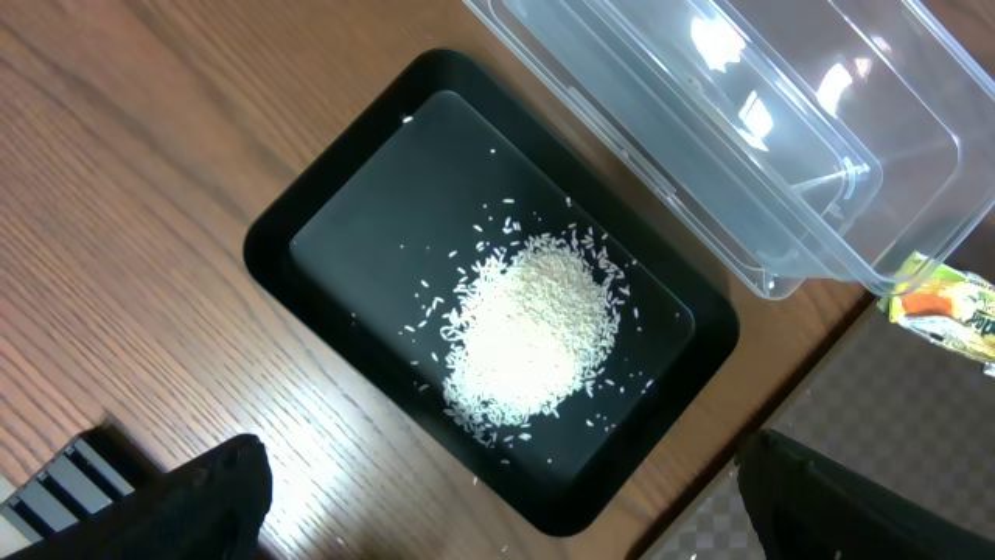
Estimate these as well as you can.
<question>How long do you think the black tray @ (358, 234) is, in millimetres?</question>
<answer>approximately 295mm</answer>
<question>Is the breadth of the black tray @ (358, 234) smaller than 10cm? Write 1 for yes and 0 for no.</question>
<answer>0</answer>
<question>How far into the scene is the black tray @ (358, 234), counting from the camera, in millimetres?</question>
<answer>approximately 340mm</answer>
